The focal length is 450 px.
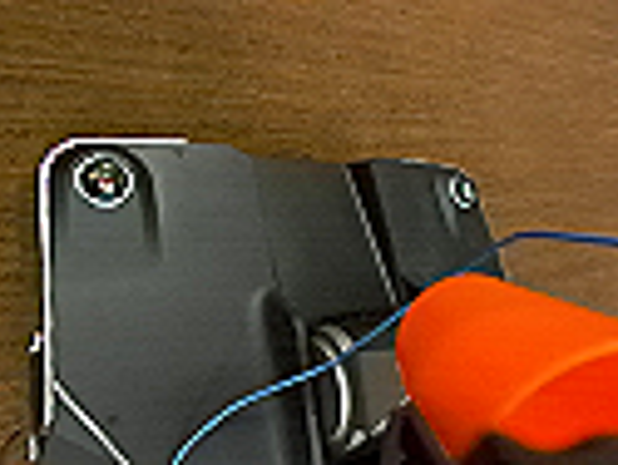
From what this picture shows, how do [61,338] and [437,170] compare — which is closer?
[61,338]

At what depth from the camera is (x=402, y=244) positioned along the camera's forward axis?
2.131 ft

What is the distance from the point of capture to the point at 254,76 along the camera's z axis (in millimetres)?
818

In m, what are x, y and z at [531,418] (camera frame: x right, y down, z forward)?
(0.068, 0.057, 0.132)

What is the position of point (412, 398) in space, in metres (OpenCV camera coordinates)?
(0.036, 0.057, 0.150)

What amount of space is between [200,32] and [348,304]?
0.588m

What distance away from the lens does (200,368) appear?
1.502ft

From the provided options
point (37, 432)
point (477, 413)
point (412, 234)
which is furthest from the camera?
point (412, 234)

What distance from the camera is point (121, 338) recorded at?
0.443 meters

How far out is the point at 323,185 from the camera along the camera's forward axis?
685 mm

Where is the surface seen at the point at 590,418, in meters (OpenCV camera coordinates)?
(0.087, 0.058, 0.132)

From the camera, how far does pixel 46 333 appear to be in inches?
16.44

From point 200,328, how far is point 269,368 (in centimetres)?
8.3

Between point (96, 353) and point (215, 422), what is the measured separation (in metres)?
0.127

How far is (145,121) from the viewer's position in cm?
68.7

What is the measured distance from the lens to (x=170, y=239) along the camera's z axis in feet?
1.625

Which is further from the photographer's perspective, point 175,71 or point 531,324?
point 175,71

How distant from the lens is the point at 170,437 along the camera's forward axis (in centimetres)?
42.7

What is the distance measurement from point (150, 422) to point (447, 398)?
0.370 metres

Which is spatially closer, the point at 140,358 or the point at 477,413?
the point at 477,413

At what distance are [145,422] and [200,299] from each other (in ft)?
0.409

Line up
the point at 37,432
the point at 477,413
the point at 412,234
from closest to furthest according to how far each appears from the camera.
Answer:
the point at 477,413, the point at 37,432, the point at 412,234

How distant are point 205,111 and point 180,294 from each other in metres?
0.393
